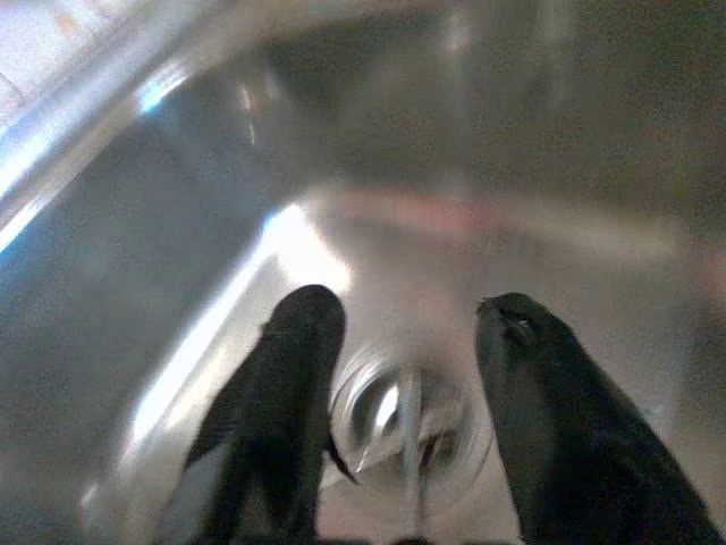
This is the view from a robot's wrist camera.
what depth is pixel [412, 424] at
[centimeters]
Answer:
28.2 cm.
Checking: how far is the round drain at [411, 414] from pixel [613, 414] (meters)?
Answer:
0.232 m.
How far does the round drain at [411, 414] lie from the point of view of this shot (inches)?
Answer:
11.2 in.
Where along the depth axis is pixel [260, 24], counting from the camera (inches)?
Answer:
11.8 in.
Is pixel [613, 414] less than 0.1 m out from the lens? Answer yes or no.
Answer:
Yes.
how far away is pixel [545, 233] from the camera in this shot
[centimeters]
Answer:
29.6 cm.
